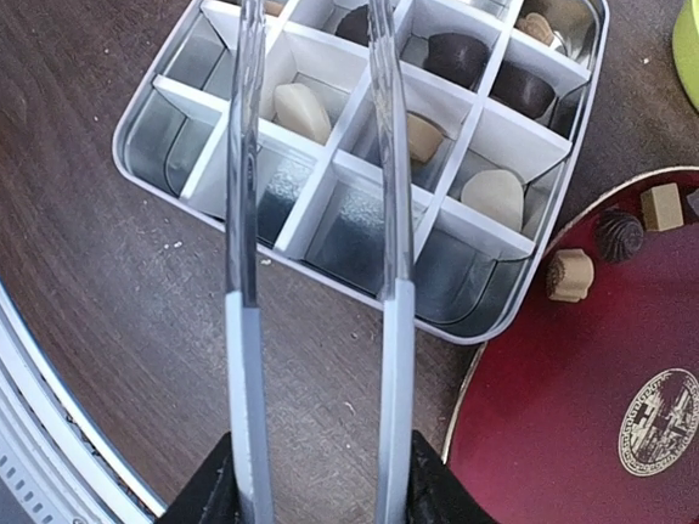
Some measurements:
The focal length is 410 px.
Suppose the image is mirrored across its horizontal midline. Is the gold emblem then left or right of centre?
right

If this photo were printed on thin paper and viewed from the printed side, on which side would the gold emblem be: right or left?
right

